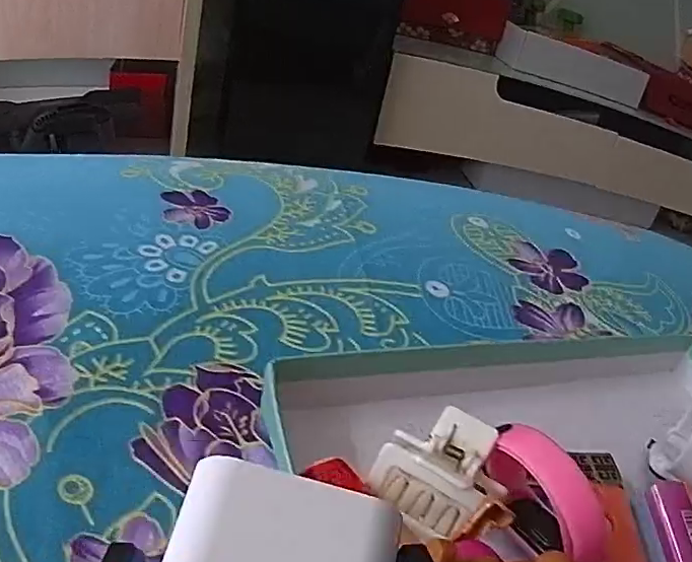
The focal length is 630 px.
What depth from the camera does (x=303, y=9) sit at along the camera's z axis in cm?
119.9

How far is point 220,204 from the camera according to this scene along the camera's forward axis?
395mm

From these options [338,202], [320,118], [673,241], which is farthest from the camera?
[320,118]

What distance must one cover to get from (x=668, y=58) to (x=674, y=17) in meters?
0.147

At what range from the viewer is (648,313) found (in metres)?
0.430

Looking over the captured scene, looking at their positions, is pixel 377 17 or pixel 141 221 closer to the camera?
pixel 141 221

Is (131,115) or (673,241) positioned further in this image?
(131,115)

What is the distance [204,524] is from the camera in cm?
10.0

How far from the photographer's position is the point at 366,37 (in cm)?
125.5

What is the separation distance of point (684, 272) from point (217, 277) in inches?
16.11

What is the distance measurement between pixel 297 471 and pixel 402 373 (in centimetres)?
7.2

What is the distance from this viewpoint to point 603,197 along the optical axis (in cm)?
170.6

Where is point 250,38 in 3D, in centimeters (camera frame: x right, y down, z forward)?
(-18.2, -51.2, 122.0)

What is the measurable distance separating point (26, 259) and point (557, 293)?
13.34 inches

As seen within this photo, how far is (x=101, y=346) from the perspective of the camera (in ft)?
0.911

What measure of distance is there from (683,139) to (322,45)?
1.080 meters

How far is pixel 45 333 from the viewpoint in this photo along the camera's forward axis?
0.278 m

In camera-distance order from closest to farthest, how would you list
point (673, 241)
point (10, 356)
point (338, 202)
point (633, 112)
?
point (10, 356)
point (338, 202)
point (673, 241)
point (633, 112)

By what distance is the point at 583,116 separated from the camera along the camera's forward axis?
150.3cm

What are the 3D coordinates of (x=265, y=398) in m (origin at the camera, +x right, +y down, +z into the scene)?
(-0.032, 0.047, 0.247)

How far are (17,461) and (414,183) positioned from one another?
0.368m

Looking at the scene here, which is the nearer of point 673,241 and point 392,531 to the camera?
point 392,531

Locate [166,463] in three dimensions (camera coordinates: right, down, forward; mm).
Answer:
(-72, 73, 237)
